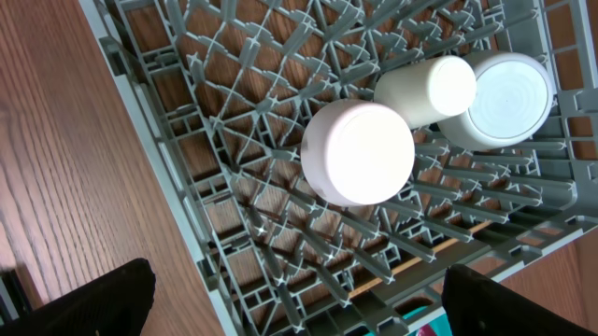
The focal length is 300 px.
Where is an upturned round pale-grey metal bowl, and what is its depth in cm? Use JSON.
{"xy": [505, 97], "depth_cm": 31.9}
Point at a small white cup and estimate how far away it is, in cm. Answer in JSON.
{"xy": [425, 89], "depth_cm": 28.8}
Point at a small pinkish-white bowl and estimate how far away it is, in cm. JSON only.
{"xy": [357, 151], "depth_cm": 28.9}
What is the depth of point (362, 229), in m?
0.373
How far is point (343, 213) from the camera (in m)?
0.385
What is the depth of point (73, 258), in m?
0.316
